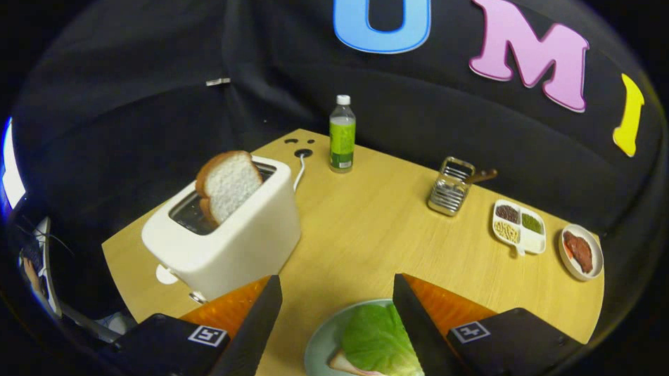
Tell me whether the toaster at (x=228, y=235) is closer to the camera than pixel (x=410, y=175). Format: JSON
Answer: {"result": true}
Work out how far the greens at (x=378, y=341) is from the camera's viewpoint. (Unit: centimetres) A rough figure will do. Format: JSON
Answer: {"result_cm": 21}
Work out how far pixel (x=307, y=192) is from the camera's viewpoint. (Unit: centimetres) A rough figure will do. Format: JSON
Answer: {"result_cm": 53}
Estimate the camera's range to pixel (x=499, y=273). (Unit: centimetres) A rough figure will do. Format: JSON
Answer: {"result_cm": 32}
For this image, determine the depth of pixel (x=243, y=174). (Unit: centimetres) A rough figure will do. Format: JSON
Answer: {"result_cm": 25}
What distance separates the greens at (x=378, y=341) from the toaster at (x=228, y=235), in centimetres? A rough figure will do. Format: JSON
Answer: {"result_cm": 22}
